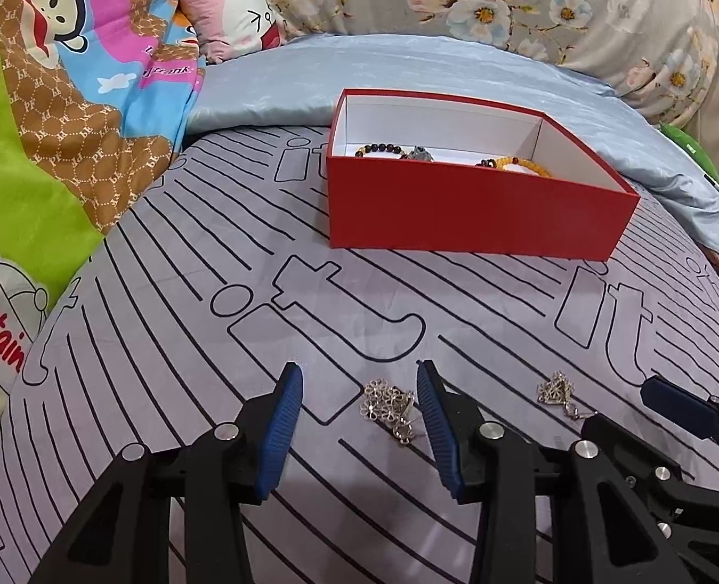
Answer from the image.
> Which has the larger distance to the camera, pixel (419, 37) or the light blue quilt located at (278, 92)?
pixel (419, 37)
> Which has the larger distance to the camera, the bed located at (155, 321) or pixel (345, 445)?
the bed located at (155, 321)
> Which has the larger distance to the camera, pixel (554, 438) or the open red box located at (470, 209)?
the open red box located at (470, 209)
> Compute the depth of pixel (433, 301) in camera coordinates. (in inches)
7.3 inches
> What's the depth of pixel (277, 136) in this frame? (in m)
0.346 meters
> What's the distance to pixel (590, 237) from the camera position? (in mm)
198 millimeters
